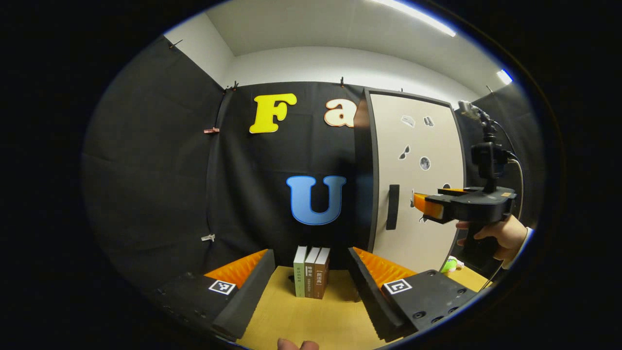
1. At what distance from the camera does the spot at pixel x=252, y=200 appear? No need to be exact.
83 centimetres
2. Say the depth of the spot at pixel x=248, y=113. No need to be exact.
87 centimetres
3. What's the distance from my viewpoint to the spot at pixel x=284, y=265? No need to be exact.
85 centimetres
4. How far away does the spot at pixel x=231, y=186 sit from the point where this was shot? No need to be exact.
82 centimetres
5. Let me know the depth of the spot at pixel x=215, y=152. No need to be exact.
79 centimetres
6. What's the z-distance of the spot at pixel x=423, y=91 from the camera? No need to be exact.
87 centimetres
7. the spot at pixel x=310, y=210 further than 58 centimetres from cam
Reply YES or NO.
YES
